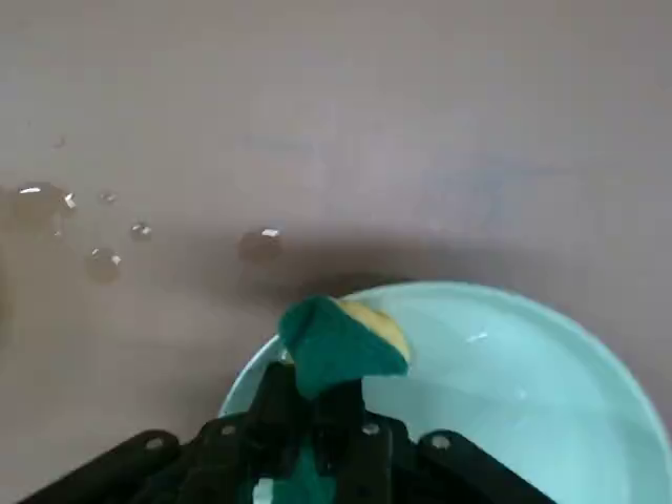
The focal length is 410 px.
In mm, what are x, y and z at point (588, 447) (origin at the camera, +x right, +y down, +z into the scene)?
(103, 79, 167)

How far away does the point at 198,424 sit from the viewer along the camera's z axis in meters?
0.184

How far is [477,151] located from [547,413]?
4.43 inches

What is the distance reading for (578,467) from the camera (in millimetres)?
169

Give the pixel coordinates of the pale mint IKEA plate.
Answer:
(515, 389)

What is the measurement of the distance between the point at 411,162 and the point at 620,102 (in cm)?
8.5

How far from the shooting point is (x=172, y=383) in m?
0.183

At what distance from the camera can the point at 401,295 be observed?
0.159 m

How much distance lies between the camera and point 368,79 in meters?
0.165

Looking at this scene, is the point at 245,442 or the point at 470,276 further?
the point at 470,276

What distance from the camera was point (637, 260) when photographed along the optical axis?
16.4cm

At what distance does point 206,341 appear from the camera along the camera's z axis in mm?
180

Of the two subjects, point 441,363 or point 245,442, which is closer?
point 245,442

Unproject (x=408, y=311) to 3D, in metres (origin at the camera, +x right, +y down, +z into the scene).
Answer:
(0.028, 0.022, 0.165)

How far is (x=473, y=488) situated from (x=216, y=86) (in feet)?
0.547

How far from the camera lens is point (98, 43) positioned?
171mm

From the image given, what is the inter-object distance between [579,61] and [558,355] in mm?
117

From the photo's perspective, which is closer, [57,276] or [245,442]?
[245,442]

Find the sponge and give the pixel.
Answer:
(342, 336)
